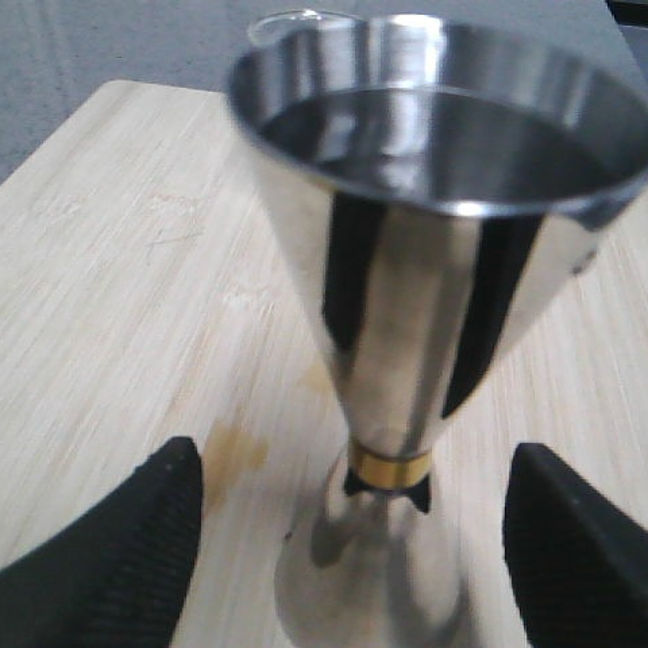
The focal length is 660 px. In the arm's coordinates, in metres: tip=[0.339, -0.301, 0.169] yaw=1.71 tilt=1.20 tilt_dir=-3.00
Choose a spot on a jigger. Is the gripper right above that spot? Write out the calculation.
Jigger: pixel (447, 168)
Going straight down, the gripper lands at: (357, 486)
Error right in the image ≈ 0.012 m
Error up in the image ≈ 0.021 m
Image right, in the arm's axes = (cos(yaw), sin(yaw)) = (cos(1.71), sin(1.71)) = (-0.139, 0.990)
Image up, in the arm's axes = (-sin(yaw), cos(yaw)) = (-0.990, -0.139)
Move = error right × image right + error up × image up = 0.012 × (-0.139, 0.990) + 0.021 × (-0.990, -0.139) = (-0.022, 0.009) m
Goal = tip + move = (0.339, -0.301) + (-0.022, 0.009) = (0.317, -0.292) m
Length of the move = √((-0.022)² + 0.009²) = 0.024 m
Lined up (within 0.02 m)? 0.024 ≥ 0.02, so no
